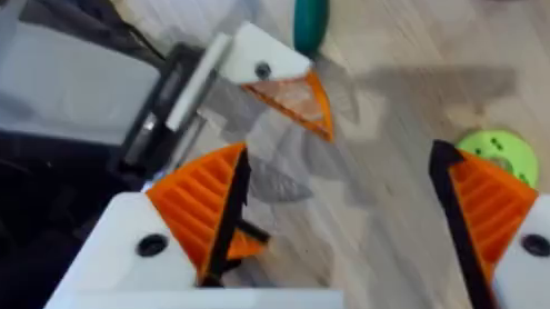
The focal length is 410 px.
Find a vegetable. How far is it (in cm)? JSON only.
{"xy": [311, 10], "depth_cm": 40.5}
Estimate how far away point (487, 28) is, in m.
0.417
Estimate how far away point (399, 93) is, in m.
0.438
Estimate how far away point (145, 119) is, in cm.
26.3
